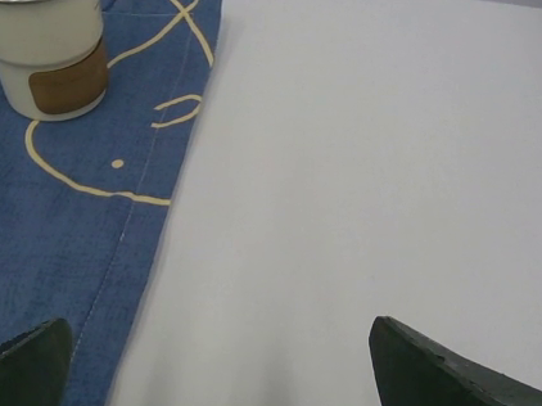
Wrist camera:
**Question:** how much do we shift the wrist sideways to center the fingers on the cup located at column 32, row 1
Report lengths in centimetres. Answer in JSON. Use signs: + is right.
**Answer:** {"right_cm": -9.6}

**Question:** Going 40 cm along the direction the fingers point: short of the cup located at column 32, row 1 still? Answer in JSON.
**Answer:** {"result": false}

